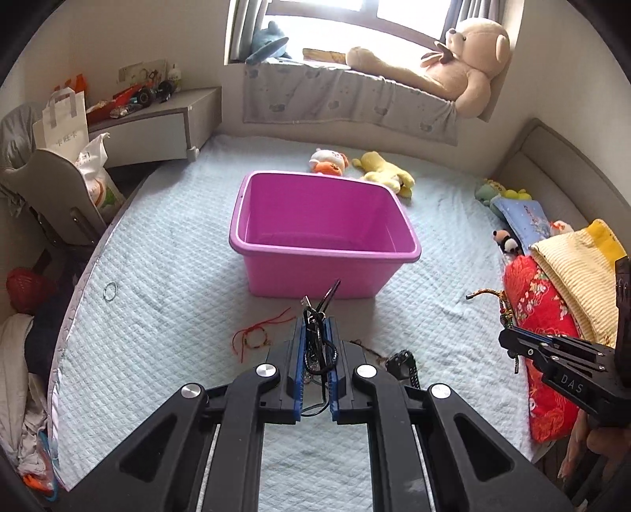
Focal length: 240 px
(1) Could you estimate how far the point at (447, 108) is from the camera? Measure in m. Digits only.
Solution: 0.967
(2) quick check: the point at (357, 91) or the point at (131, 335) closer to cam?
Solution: point at (131, 335)
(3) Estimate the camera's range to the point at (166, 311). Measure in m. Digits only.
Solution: 0.456
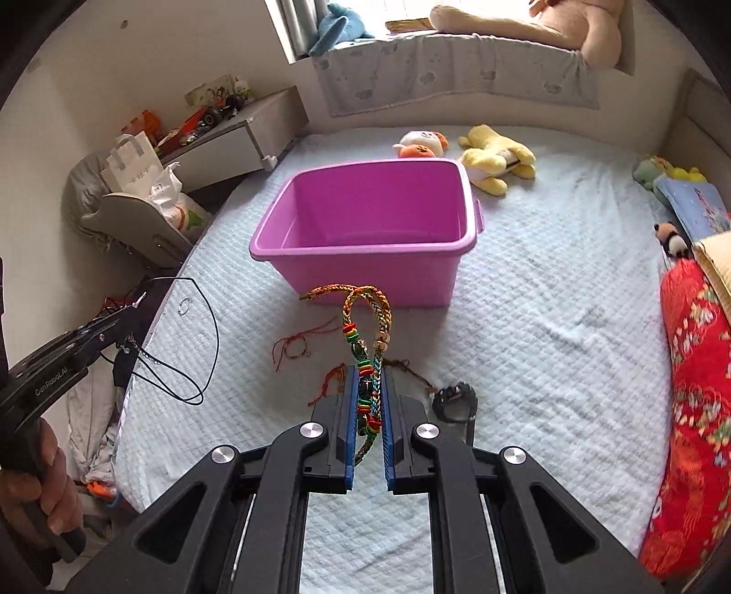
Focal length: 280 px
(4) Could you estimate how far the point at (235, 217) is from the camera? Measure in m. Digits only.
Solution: 0.834
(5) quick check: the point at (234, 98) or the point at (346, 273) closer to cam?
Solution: point at (346, 273)
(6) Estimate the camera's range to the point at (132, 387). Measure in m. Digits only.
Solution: 0.564
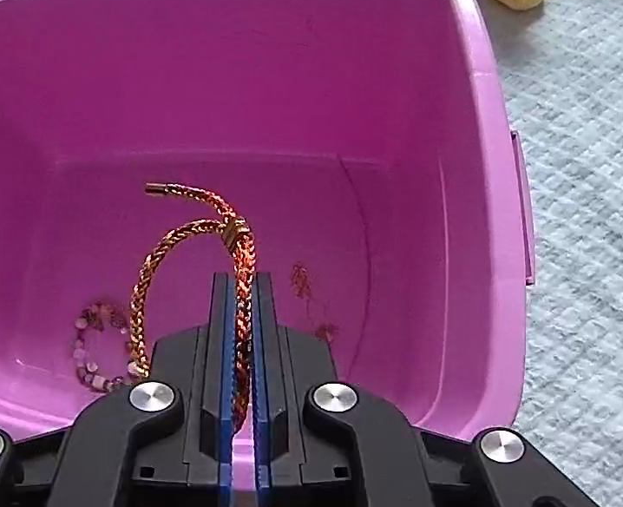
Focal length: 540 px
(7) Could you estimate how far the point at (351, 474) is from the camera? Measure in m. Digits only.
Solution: 0.076
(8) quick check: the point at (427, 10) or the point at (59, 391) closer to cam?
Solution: point at (427, 10)
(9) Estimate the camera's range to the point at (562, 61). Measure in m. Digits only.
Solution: 0.437
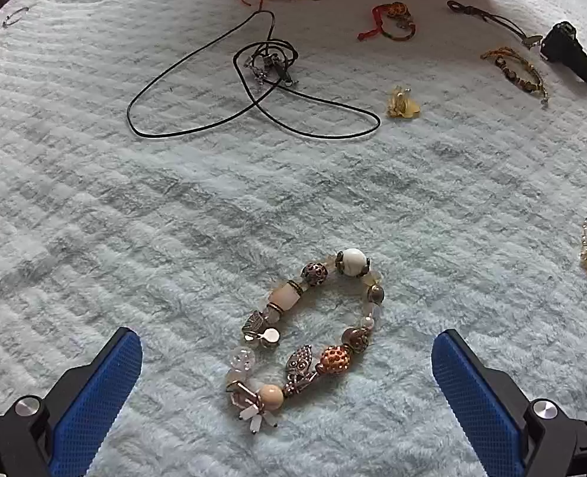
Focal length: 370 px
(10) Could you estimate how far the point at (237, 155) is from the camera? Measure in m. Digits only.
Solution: 0.192
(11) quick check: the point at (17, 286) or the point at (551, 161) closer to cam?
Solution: point at (17, 286)
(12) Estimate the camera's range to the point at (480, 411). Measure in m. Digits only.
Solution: 0.082
